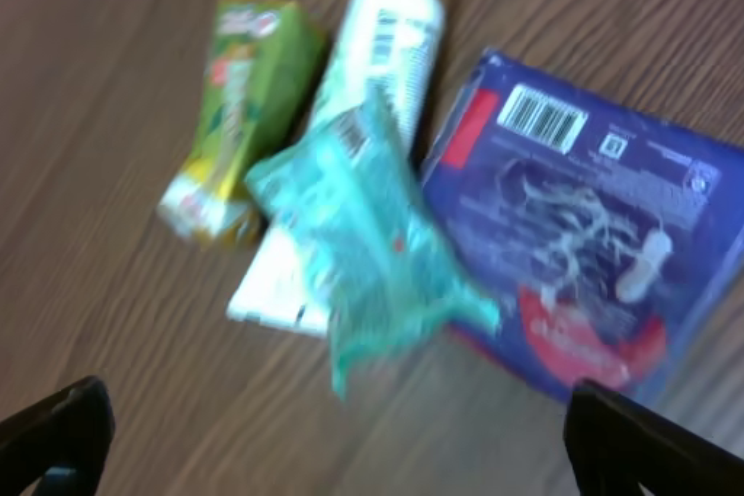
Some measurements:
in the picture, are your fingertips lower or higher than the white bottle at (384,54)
In the picture, the fingertips appear lower than the white bottle at (384,54).

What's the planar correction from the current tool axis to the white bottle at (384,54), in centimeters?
Go 2.2 centimeters right and 5.4 centimeters up.

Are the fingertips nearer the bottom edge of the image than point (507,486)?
No.

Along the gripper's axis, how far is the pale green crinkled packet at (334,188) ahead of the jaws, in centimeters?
13.1 centimeters more.

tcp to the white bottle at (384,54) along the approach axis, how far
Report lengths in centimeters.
17.2 centimeters in the pointing direction.

